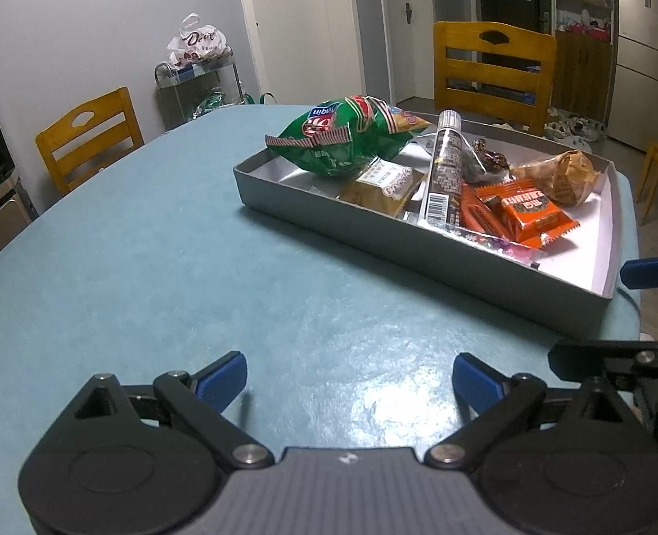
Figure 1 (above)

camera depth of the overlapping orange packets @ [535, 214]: 0.19 m
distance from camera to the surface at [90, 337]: 0.21 m
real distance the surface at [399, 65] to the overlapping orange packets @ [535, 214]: 3.16 m
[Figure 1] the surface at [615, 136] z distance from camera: 2.09 m
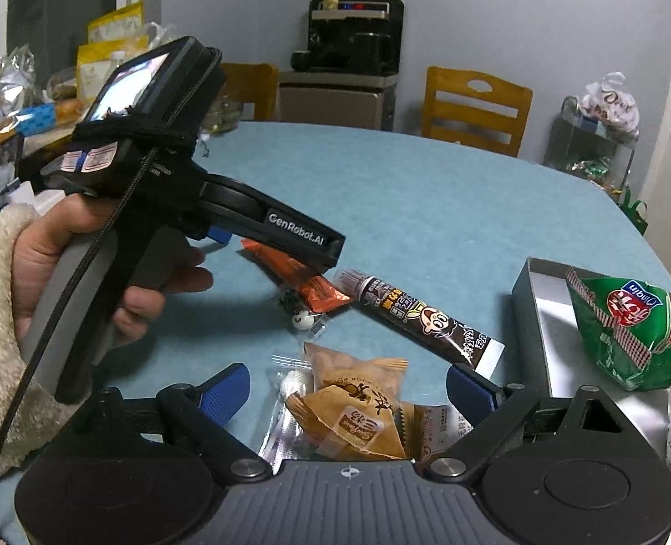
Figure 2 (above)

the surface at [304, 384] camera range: 0.19 m
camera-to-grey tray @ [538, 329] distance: 0.18 m
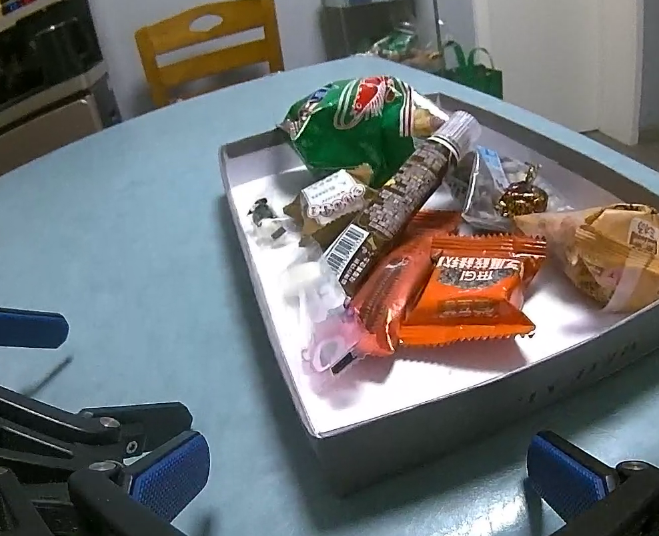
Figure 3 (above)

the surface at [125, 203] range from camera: 0.43 m
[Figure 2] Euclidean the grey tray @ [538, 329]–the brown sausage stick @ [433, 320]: 0.07 m
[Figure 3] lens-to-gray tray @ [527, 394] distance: 0.15 m
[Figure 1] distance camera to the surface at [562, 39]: 2.06 m
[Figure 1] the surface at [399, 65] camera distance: 2.68 m
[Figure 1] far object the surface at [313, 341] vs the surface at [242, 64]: The surface at [242, 64]
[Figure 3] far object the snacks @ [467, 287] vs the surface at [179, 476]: The snacks @ [467, 287]
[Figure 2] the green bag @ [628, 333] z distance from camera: 0.15 m
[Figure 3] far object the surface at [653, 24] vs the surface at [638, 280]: The surface at [653, 24]
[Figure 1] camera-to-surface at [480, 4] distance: 2.65 m
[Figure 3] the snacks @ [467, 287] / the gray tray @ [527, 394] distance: 0.06 m
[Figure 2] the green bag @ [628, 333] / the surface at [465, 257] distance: 0.17 m
